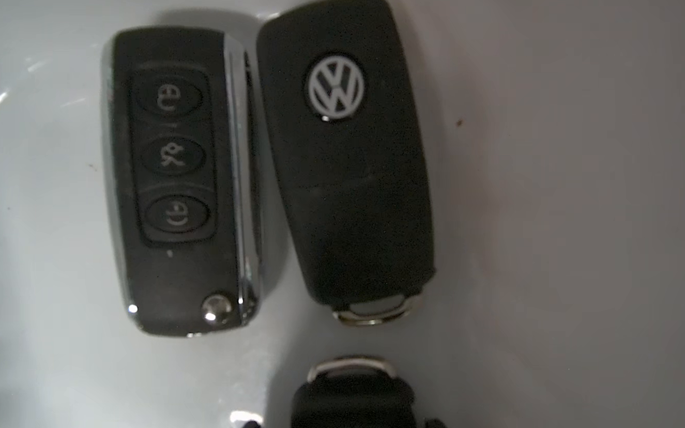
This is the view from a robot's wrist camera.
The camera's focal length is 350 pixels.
estimated 3D distance, the point at (448,45) to the point at (679,188): 0.067m
estimated 3D distance, the point at (625,334) to the point at (617,360): 0.007m
estimated 3D distance, the point at (78,66) to the point at (354,137): 0.072m
measured depth of the point at (679,188): 0.092m
camera depth of the point at (78,66): 0.087m
measured depth of the point at (448,45): 0.091m
the point at (625,334) camera distance: 0.094m
the point at (617,360) distance from lens: 0.095m
